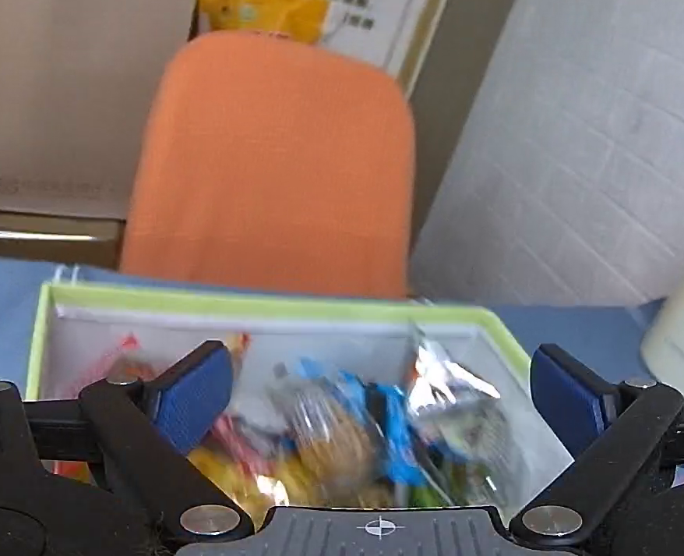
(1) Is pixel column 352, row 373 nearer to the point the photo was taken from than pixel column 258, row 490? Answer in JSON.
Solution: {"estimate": false}
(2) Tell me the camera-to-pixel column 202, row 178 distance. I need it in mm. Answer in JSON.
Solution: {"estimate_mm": 671}
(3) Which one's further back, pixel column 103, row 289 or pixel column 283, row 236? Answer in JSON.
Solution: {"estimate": "pixel column 283, row 236"}
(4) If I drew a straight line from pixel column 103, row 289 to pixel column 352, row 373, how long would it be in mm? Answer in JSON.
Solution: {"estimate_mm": 165}
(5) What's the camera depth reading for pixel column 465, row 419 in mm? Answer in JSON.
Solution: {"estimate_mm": 315}
